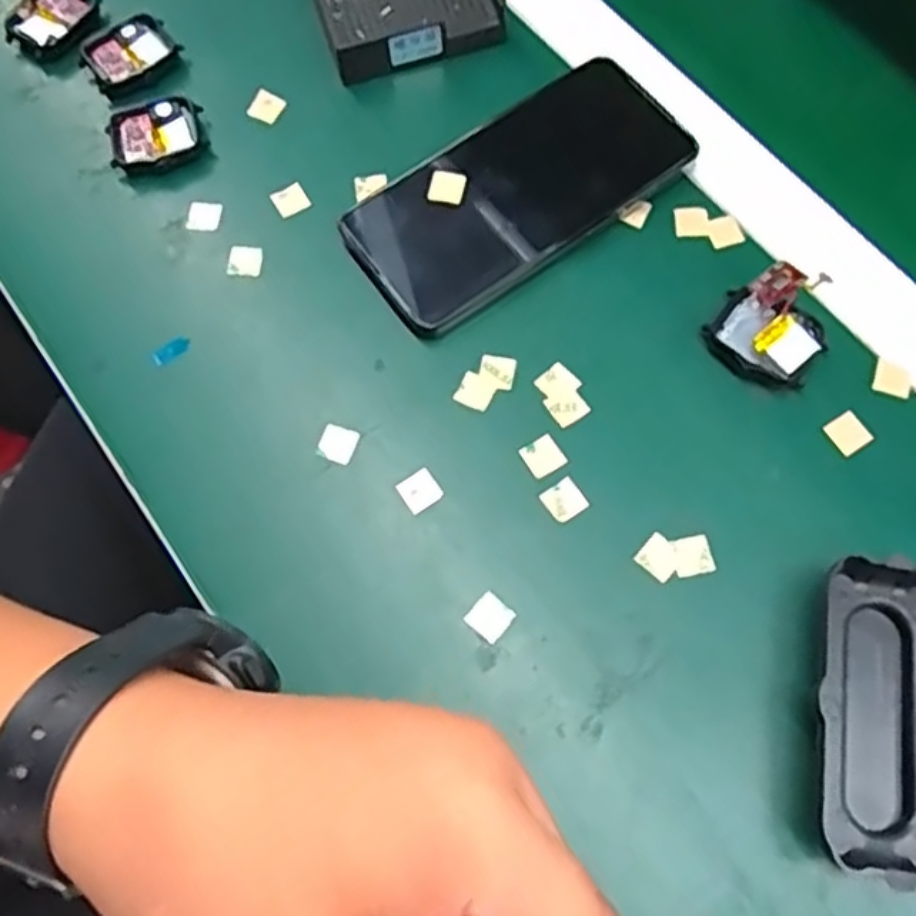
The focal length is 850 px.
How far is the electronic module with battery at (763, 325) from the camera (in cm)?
36.6
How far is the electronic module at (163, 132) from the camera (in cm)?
43.1
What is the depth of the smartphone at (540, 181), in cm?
40.4
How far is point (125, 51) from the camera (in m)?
0.444
